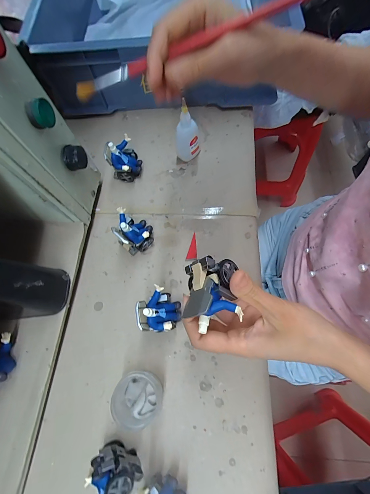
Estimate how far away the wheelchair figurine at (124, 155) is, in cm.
38.0
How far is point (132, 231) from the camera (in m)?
0.314
